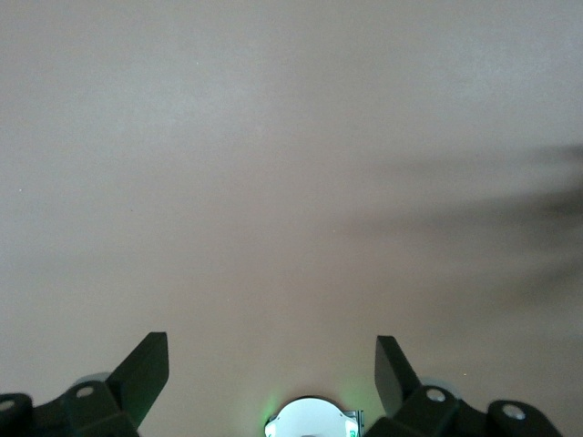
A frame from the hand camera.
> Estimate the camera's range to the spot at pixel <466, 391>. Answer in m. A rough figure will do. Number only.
0.68
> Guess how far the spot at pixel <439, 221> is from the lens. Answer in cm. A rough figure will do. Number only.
60
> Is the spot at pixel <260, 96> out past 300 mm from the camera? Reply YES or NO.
YES
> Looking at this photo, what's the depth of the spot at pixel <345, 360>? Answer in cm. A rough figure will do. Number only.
68
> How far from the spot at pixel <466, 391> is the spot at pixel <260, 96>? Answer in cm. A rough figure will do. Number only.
67
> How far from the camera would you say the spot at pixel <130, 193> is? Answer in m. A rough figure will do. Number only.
0.60
